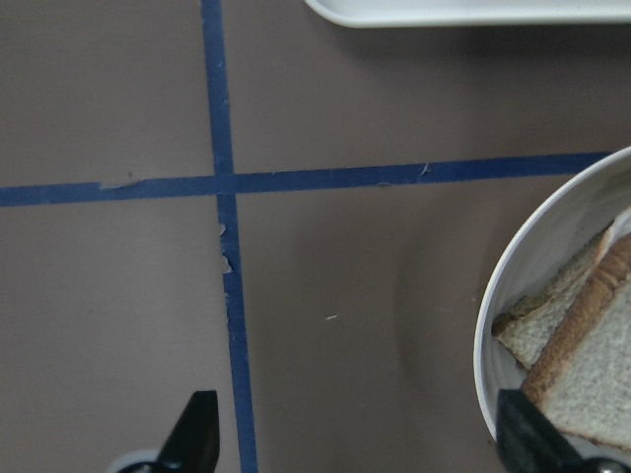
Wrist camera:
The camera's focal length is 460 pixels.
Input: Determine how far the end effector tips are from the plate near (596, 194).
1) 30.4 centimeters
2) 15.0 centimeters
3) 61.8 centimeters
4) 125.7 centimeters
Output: 2) 15.0 centimeters
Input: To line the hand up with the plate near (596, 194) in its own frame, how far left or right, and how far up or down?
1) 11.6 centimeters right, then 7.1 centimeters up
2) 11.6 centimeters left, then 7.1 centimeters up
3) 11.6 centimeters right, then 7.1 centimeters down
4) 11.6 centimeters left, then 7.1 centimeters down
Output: 1) 11.6 centimeters right, then 7.1 centimeters up
